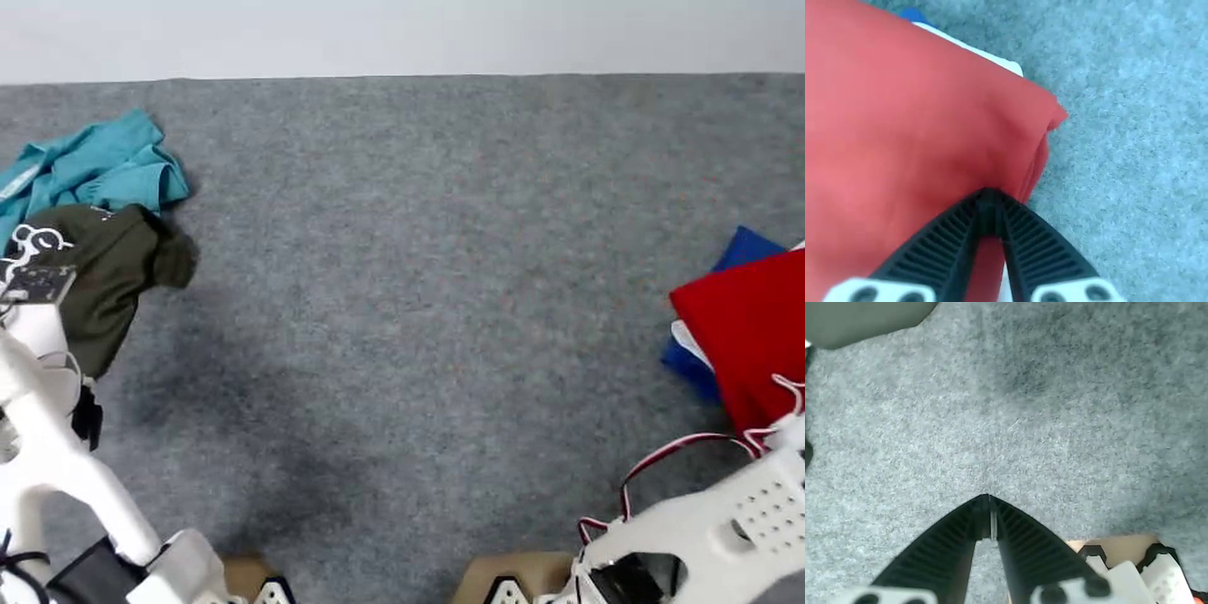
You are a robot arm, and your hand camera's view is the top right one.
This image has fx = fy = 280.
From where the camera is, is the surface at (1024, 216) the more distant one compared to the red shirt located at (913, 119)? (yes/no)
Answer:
No.
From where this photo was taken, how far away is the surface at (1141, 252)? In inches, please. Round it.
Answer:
~7 inches.
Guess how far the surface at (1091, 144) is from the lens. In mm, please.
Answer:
~167 millimeters.
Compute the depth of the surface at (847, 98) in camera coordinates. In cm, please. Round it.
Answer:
~13 centimeters.
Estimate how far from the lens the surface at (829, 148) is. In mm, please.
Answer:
~135 millimeters.
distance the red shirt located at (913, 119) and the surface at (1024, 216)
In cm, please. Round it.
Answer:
~7 centimeters.
